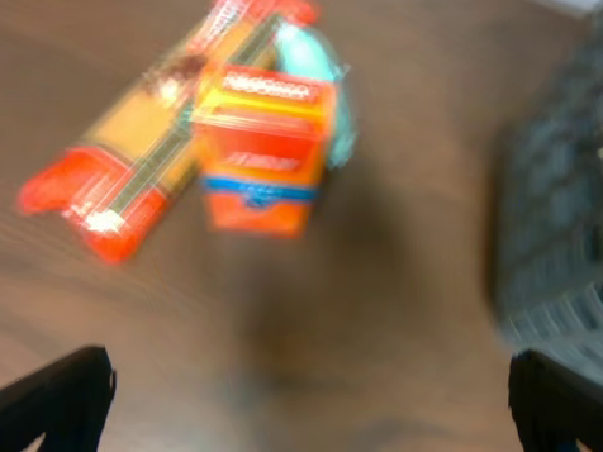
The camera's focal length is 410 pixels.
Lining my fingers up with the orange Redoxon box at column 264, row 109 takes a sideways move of 24 mm to the left.
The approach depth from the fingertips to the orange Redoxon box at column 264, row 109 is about 148 mm.
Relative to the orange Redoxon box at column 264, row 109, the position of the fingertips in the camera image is lower.
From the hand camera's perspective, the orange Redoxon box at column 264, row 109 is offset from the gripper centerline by 32 mm up.
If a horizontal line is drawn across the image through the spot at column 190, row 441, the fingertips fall above it.
